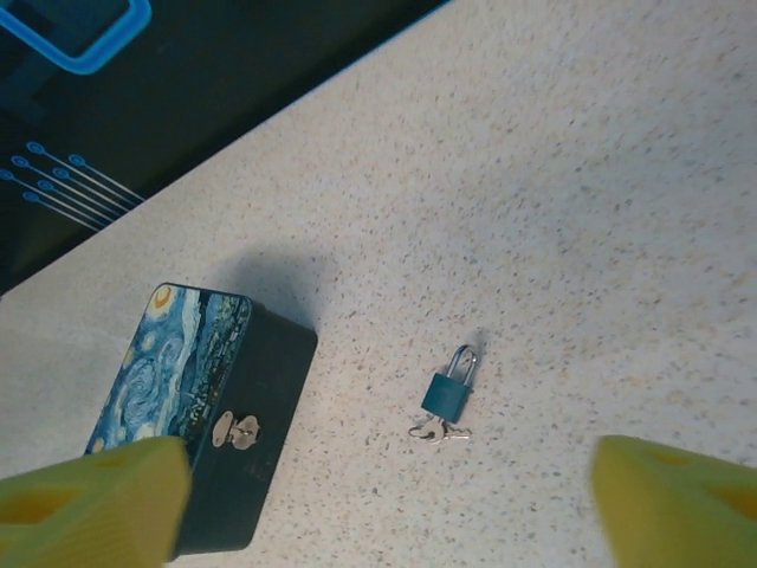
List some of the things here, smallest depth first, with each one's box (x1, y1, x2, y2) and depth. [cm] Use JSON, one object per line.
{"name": "blue padlock", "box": [421, 344, 477, 424], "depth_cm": 28.1}
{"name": "small silver key", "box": [409, 417, 471, 444], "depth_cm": 28.5}
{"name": "starry night metal box", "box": [85, 284, 317, 555], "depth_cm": 30.0}

